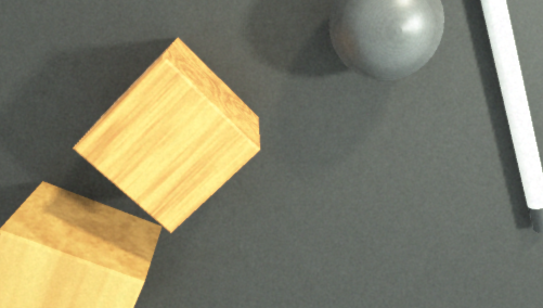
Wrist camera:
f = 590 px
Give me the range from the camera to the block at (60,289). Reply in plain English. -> About 224 millimeters from the camera.
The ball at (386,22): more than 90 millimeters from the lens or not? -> yes
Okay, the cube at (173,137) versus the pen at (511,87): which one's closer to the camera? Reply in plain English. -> Should be the cube.
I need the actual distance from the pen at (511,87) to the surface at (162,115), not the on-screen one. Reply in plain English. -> About 146 millimeters.
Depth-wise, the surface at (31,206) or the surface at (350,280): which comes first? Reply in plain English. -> The surface at (31,206) is closest.
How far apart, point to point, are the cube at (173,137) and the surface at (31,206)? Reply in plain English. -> They're about 74 millimeters apart.
